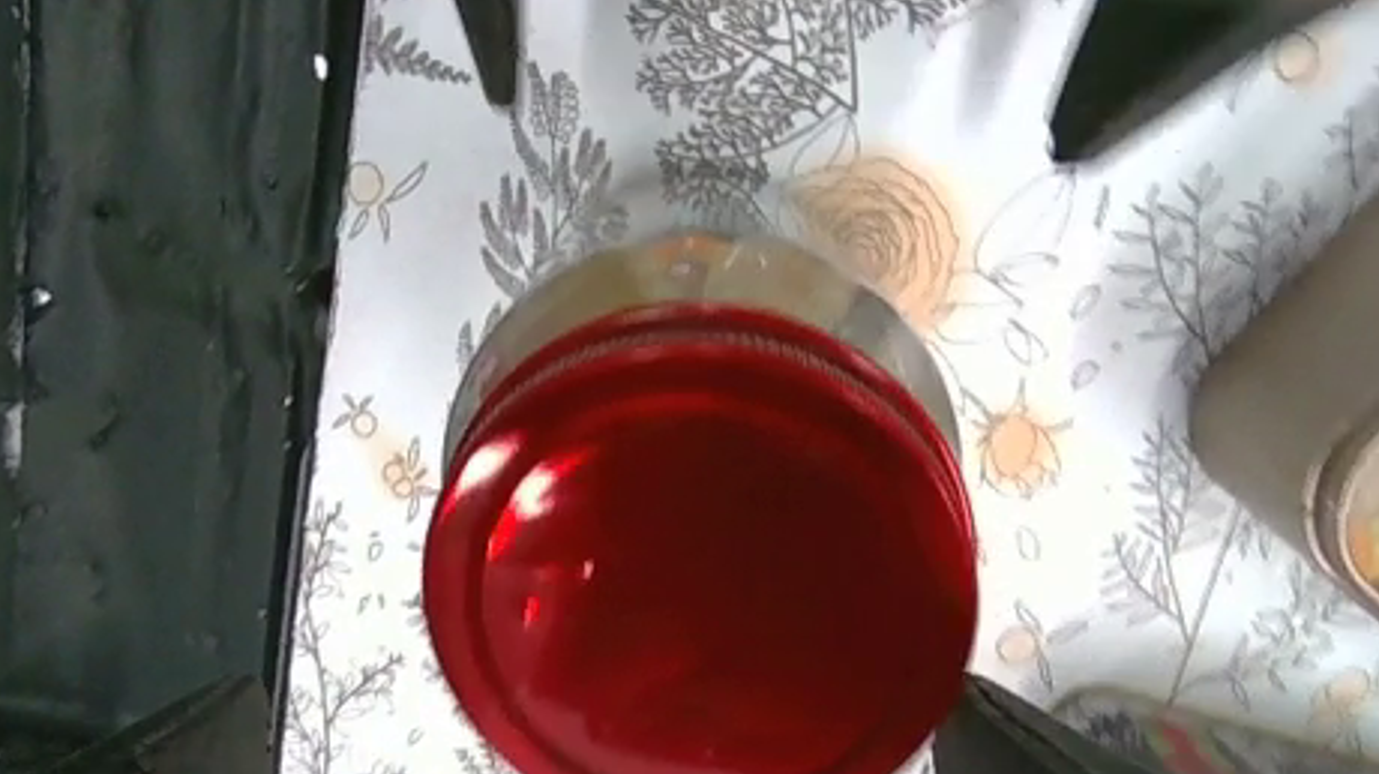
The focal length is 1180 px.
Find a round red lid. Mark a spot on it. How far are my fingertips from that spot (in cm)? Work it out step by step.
Where the fingertips would meet: pixel (601, 702), depth ≈ 14.9 cm
Round red lid: pixel (696, 565), depth ≈ 12.4 cm
Forward = object depth − fingertip depth = 12.4 − 14.9 = -2.5 cm
Right of the fingertips ≈ 1.0 cm
Down from the fingertips ≈ -1.8 cm
Total distance = √(forward² + right² + down²) = √((-2.5)² + 1.0² + (-1.8)²) = 3.2 cm
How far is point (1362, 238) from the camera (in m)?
0.22
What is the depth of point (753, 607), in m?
0.12
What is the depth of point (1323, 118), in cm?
22.6
